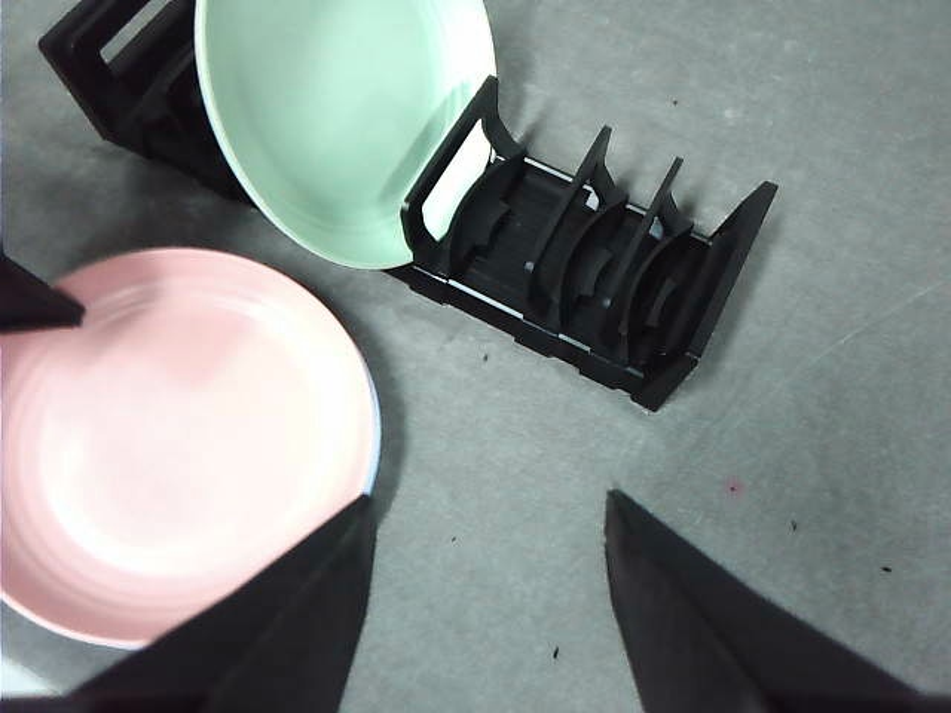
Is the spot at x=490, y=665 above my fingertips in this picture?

no

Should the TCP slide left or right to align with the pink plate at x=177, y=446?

left

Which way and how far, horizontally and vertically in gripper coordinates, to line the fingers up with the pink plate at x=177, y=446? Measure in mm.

left by 167 millimeters, then down by 106 millimeters

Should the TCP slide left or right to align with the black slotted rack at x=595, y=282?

right

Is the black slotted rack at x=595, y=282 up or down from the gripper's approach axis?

down

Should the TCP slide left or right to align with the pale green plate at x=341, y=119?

left

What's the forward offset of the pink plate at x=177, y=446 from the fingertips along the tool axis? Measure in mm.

217 millimeters

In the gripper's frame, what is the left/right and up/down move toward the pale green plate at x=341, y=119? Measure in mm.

left by 82 millimeters, then up by 59 millimeters

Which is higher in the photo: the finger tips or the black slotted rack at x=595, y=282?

the black slotted rack at x=595, y=282

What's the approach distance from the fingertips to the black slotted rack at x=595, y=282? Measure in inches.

11.5 inches

